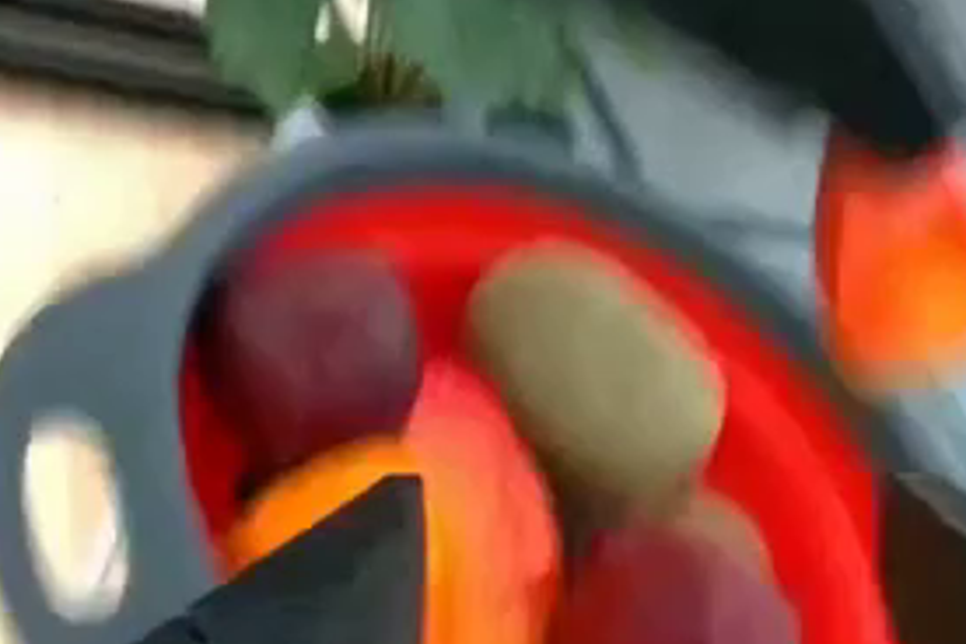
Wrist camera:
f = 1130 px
real length of the fruit @ (593, 372), in centimeters?
Approx. 7.3 centimeters
How wide is the fruit @ (593, 372) where the fingers would close on it, in centimeters?
Approx. 4.9 centimeters
What's the camera depth reading for the fruit @ (593, 372), in centimeters?
Approx. 26.8 centimeters
